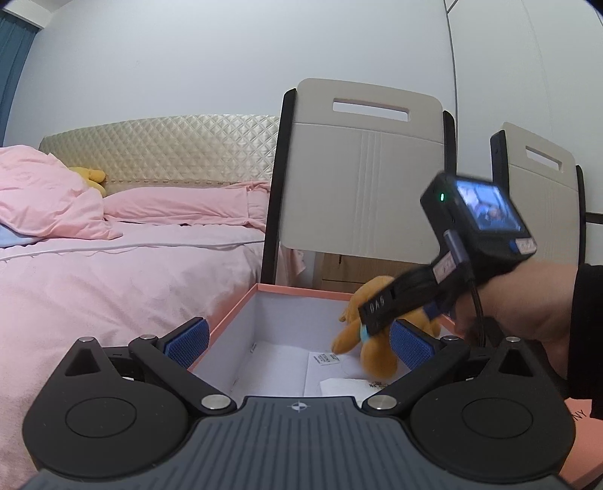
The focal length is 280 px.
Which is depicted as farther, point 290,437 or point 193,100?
point 193,100

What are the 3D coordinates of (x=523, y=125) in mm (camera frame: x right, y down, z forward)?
(799, -453, 688)

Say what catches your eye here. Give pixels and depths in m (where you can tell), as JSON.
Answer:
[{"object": "bear", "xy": [371, 339], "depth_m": 0.277}, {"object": "pink lid", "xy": [580, 434]}, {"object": "box", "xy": [286, 293], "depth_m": 0.458}, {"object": "wooden cabinet", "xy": [351, 268], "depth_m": 0.895}]

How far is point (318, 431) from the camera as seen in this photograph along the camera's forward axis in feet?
0.167

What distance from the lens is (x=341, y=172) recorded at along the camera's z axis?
18.52 inches

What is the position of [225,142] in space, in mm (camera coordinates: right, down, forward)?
(-330, -490, 1166)

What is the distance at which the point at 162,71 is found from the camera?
1208 millimetres

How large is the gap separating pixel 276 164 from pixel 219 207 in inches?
16.87

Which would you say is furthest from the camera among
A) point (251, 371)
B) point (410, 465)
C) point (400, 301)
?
point (251, 371)

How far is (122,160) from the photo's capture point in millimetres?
1164

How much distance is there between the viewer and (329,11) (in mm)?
1157

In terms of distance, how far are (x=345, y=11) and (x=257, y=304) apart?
1.646 metres

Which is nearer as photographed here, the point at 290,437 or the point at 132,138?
the point at 290,437

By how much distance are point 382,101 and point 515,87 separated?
779 millimetres

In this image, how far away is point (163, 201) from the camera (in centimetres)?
83.7

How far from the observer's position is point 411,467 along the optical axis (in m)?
0.038

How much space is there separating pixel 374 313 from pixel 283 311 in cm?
22.9

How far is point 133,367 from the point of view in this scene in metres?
0.080
